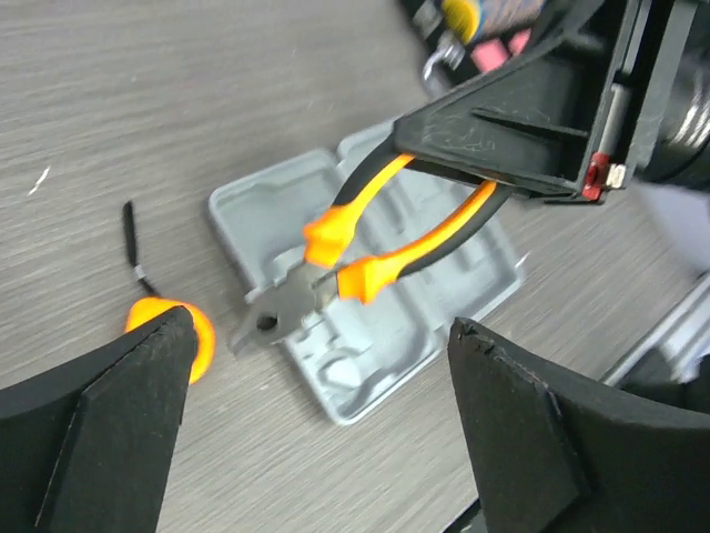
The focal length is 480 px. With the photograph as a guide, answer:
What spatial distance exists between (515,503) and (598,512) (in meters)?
0.03

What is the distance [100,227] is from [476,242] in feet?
1.12

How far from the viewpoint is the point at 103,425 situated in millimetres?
87

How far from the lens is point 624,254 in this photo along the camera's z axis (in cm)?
61.4

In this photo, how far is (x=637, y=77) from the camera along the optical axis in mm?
204

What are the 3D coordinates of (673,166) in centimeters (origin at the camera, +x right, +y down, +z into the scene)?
(14.7, -4.6, 22.8)

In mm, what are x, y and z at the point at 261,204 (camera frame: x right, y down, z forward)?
(-77, -50, 387)

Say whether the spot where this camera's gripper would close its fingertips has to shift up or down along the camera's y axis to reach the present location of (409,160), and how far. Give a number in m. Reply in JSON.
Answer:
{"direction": "up", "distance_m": 0.066}

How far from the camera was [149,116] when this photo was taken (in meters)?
0.37

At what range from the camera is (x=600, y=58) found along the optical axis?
0.669ft

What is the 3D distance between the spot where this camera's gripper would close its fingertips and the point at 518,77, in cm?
14.1

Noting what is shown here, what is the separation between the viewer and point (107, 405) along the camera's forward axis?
0.09 meters

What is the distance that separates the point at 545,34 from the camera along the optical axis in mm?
236

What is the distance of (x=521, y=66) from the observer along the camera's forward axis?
204mm

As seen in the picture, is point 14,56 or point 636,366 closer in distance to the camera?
point 14,56

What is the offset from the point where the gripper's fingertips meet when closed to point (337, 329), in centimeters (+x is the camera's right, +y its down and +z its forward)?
(-0.3, 3.1, 23.2)

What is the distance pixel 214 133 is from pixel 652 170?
1.017 ft

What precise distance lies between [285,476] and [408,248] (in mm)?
215

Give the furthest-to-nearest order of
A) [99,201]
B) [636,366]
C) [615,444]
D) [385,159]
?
[636,366] → [99,201] → [385,159] → [615,444]

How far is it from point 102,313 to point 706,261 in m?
0.78

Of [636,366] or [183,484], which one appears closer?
[183,484]

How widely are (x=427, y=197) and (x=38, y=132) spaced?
0.32 metres

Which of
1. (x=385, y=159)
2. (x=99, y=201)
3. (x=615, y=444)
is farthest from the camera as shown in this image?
(x=99, y=201)

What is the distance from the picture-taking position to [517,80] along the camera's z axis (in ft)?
0.68

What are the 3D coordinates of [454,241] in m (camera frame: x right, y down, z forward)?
(0.045, -0.011, 0.220)

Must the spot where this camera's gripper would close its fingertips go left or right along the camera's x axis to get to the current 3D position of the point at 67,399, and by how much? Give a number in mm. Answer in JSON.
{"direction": "left", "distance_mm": 38}

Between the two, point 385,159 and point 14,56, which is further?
point 14,56
